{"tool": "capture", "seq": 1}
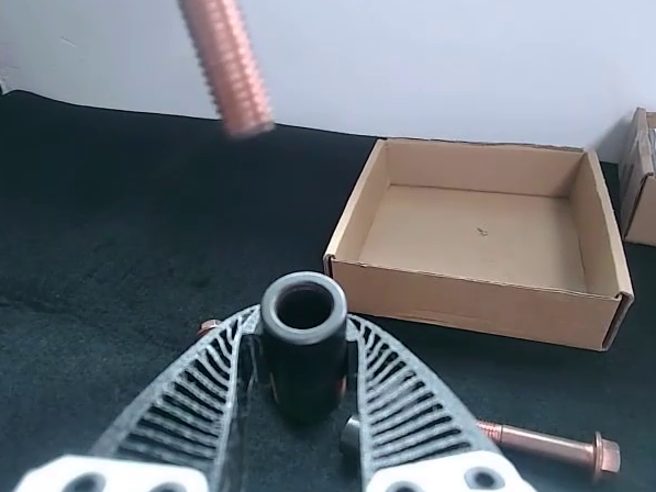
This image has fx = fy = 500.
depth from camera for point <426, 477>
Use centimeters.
About 7.7cm from the camera.
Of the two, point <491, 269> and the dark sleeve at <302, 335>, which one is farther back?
The farther one is point <491, 269>.
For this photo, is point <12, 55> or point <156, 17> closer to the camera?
That's point <156, 17>.
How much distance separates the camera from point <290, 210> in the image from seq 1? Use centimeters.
The depth is 39.4cm.
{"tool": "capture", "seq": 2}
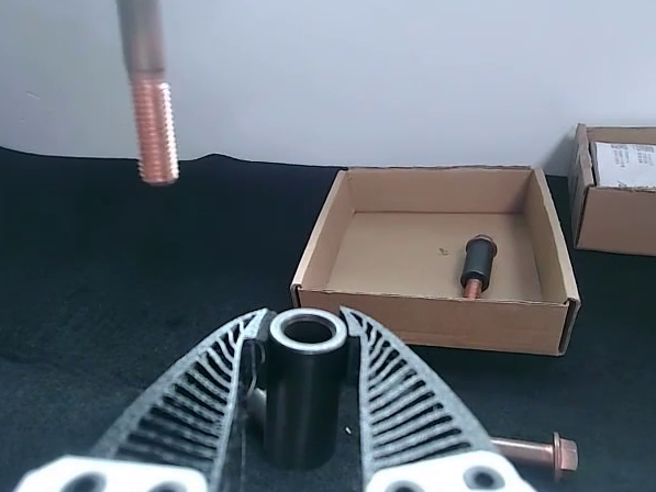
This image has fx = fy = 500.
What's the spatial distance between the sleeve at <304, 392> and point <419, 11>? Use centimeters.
Close to 36.9cm.
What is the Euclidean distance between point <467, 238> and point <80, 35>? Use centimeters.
I'd say 43.5cm.
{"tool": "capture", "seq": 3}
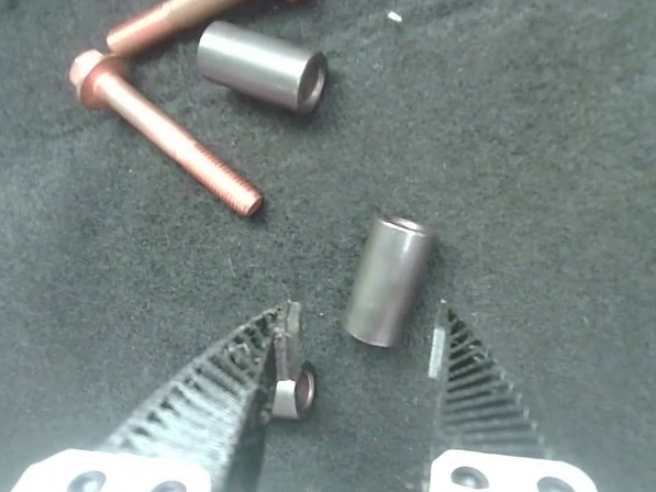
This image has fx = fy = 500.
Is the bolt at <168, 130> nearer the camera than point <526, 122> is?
Nope
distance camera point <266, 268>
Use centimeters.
Somewhere near 17.8cm.
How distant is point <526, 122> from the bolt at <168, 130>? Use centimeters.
About 11.3cm apart.
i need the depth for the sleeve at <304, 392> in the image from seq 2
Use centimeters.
I'd estimate 12.0cm.
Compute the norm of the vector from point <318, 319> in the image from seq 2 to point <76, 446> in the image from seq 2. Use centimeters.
That's roughly 20.9cm.
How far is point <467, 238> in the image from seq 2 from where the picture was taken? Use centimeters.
Close to 37.7cm.
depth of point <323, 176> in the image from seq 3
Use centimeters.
It's roughly 16.4cm from the lens.
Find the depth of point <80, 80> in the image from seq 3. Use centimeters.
Roughly 17.4cm from the viewpoint.
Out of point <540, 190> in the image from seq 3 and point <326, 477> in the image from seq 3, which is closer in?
Closer: point <540, 190> in the image from seq 3
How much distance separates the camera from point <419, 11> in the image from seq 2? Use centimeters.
40.3cm or so.
